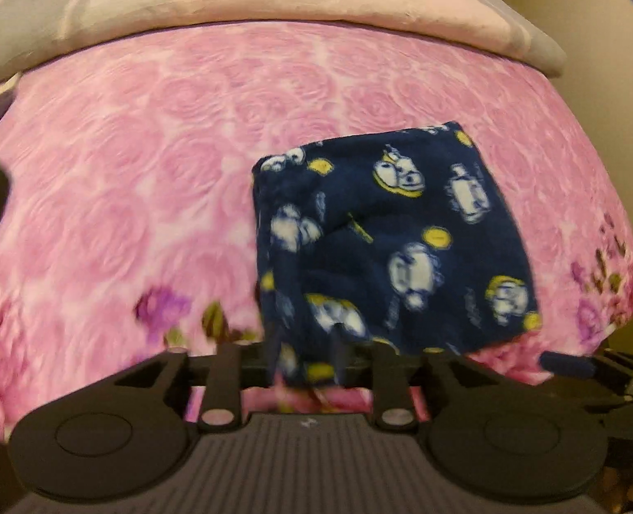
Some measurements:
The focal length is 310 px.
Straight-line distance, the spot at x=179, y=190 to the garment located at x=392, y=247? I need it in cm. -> 24.7 centimetres.
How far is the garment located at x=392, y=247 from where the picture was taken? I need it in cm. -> 27.8 centimetres.
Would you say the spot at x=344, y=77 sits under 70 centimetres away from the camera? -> Yes.
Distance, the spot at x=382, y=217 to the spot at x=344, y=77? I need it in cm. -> 31.2 centimetres.
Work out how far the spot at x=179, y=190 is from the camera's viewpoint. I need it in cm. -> 33.2 centimetres.
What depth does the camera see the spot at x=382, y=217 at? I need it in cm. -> 28.5 centimetres.
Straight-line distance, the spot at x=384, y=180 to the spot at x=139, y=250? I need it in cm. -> 26.6 centimetres.
